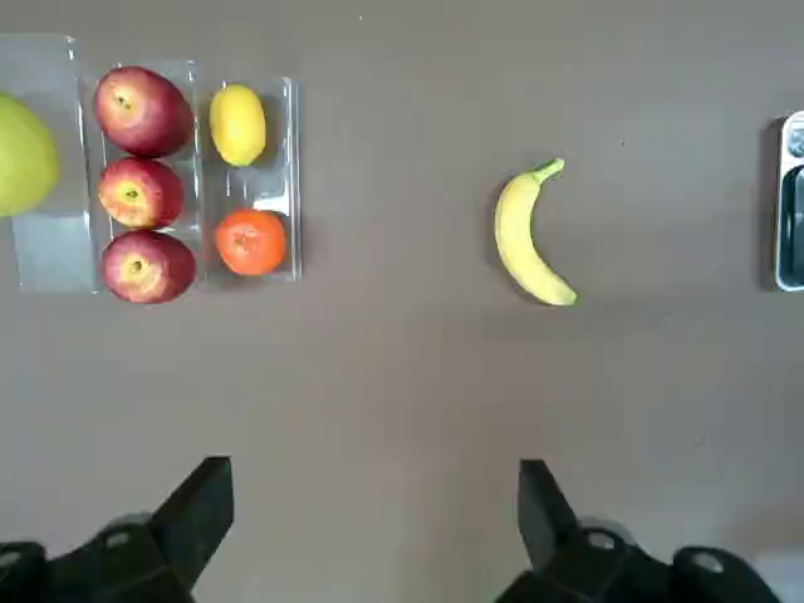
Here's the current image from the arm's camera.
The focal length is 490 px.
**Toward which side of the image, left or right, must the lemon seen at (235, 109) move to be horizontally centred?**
Right

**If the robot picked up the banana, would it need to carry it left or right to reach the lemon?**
Left

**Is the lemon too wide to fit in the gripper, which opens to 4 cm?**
Yes

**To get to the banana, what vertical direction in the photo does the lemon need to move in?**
Down

